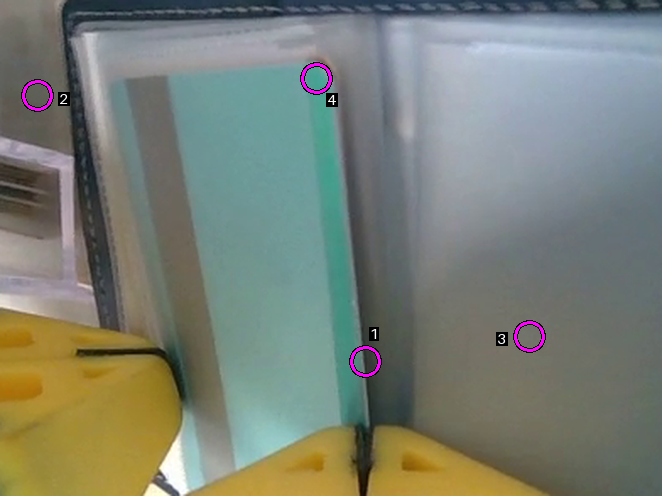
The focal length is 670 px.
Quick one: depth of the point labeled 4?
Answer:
8.4 cm.
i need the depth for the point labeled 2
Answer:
14.8 cm.
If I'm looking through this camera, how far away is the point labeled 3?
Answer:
7.9 cm.
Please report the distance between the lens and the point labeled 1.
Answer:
9.4 cm.
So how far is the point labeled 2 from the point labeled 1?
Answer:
10.1 cm.
